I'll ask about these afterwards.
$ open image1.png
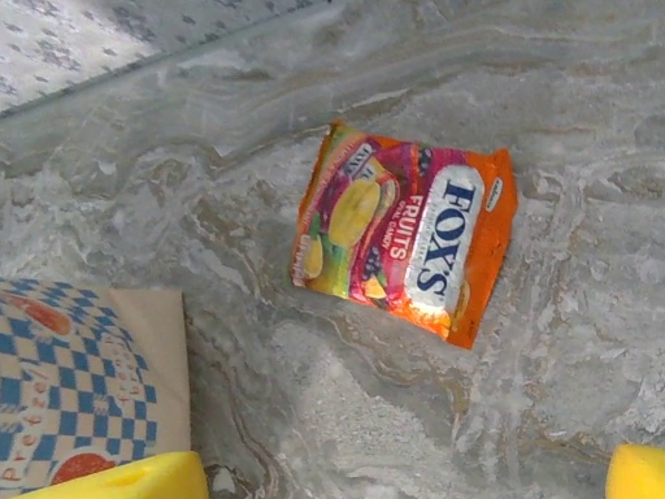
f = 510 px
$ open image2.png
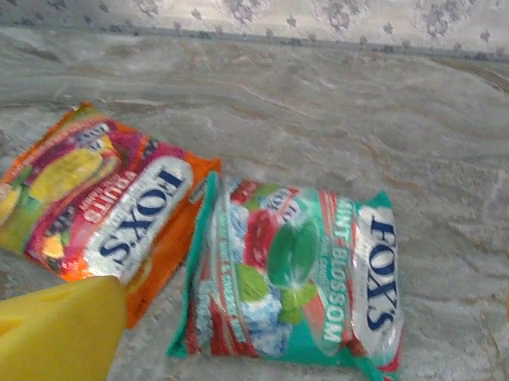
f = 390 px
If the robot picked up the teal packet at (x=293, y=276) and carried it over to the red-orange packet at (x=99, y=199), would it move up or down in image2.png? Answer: up
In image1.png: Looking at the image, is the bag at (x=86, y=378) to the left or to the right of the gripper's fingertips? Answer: left
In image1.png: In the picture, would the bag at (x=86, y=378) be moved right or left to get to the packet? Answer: right
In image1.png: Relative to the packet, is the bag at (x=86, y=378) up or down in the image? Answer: down
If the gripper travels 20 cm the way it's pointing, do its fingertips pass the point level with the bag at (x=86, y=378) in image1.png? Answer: yes
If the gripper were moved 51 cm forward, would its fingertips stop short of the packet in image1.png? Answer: no
